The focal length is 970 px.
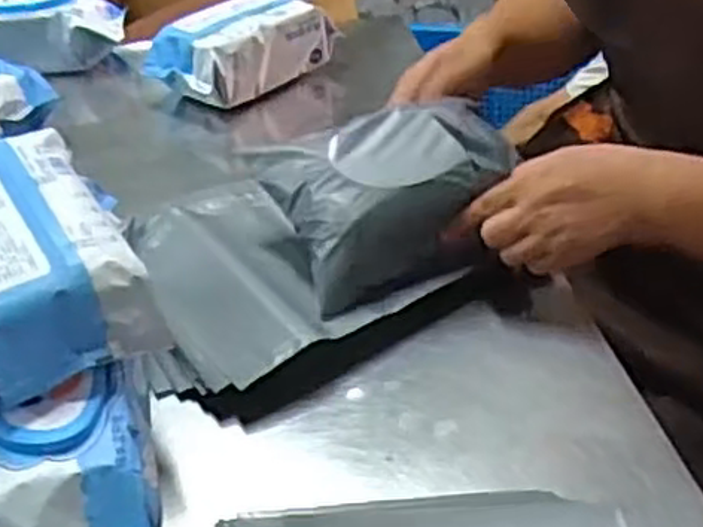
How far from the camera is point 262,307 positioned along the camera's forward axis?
27.53 inches

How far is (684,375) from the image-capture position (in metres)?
0.799

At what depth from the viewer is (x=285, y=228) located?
753 mm

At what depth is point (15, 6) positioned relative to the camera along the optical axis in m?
1.072

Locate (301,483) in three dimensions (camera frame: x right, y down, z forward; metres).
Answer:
(-0.031, 0.137, 0.603)

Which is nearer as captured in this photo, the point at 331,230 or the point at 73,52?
the point at 331,230

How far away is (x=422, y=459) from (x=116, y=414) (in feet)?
0.622

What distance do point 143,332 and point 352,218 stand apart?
17.8 cm

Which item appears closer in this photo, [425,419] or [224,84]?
[425,419]

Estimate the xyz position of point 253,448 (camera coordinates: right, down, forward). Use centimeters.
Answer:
(-6.3, 12.1, 63.3)

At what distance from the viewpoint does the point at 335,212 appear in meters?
0.691

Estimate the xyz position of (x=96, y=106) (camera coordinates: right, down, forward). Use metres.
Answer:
(-0.289, -0.177, 1.122)

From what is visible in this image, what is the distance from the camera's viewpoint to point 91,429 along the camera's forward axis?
0.560 m

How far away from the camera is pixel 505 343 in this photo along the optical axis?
699 millimetres

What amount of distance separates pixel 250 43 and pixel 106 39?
197 millimetres

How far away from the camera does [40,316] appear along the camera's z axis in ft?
1.819

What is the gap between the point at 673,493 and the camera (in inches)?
22.26

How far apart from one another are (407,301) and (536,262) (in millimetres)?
99

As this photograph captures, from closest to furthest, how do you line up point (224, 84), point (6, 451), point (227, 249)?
1. point (6, 451)
2. point (227, 249)
3. point (224, 84)

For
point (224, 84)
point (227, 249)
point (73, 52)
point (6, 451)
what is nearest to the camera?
point (6, 451)

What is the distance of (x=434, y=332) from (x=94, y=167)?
48.1 cm

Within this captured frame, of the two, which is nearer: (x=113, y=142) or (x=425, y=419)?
(x=425, y=419)

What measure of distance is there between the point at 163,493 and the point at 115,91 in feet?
2.092
